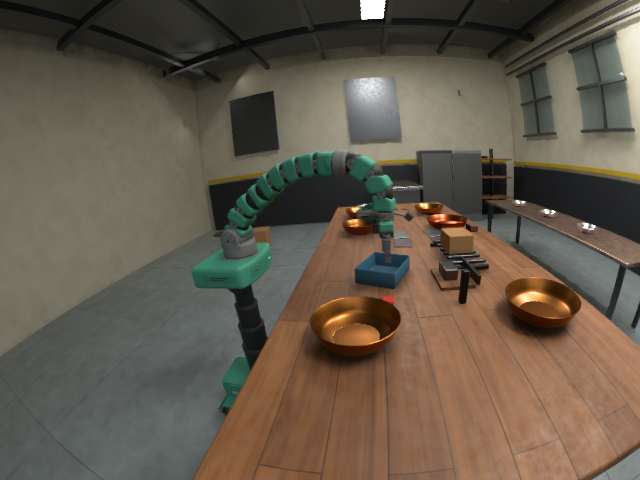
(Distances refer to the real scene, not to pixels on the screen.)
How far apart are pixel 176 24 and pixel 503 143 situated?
7.46m

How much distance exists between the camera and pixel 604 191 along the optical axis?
95.24 inches

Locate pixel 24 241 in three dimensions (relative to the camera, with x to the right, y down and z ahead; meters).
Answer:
(-3.934, 0.020, 2.021)

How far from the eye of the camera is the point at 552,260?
9.197 ft

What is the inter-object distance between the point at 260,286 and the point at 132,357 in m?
1.76

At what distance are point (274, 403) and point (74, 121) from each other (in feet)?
16.21

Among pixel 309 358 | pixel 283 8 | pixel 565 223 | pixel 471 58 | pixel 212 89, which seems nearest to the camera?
pixel 309 358

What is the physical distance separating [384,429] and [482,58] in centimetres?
761.6

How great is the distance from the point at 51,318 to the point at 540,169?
355.93 inches

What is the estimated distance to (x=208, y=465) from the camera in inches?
14.26

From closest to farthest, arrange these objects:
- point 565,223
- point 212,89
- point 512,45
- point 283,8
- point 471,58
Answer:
point 565,223 → point 283,8 → point 512,45 → point 471,58 → point 212,89

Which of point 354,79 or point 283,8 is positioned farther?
point 354,79

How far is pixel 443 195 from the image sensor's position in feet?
17.06

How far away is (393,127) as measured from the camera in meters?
5.62

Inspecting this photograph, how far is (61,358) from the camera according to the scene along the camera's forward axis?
1668 millimetres

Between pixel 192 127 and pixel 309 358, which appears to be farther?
pixel 192 127

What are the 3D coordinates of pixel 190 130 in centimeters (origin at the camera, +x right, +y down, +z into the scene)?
(-337.2, -285.1, 606.8)

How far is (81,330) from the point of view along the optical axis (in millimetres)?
2219

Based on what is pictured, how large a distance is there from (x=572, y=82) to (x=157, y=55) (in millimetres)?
7482

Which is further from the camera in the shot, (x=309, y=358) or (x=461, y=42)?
(x=461, y=42)

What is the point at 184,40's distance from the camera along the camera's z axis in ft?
12.24

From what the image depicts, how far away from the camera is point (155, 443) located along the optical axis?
1071 millimetres

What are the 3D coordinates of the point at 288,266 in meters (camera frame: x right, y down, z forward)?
(-0.454, 0.382, 3.857)
